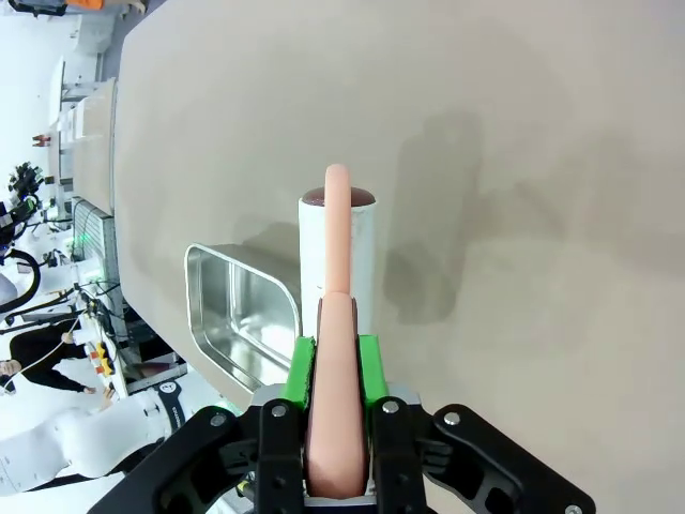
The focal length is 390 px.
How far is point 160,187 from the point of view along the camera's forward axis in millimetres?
554

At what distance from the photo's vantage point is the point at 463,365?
0.845ft

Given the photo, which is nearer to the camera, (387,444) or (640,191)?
(387,444)

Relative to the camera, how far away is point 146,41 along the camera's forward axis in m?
0.55

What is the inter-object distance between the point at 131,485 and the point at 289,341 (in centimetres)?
31.1

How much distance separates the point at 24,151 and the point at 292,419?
16.516 feet

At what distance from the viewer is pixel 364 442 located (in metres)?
0.10

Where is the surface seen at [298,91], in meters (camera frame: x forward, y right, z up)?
(0.322, -0.041, 0.154)

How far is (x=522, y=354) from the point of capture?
0.23 metres

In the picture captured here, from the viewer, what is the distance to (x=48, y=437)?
549 mm

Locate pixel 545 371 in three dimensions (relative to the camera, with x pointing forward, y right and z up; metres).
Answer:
(0.218, 0.129, -0.068)

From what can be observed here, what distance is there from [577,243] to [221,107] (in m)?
0.39

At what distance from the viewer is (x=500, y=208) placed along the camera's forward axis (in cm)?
22.4

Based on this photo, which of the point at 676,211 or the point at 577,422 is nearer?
the point at 676,211

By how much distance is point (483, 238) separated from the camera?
0.24 m

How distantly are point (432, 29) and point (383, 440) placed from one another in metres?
0.25

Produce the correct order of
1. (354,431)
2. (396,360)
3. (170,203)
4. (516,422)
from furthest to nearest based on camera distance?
(170,203), (396,360), (516,422), (354,431)

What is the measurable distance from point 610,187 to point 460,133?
3.98 inches

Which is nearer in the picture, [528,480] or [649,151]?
[528,480]

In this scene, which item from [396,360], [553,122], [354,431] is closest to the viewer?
[354,431]

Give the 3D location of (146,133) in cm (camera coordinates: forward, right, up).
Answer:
(57.5, -33.6, 22.2)

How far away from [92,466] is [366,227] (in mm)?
673

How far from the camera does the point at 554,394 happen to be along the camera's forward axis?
21.4cm
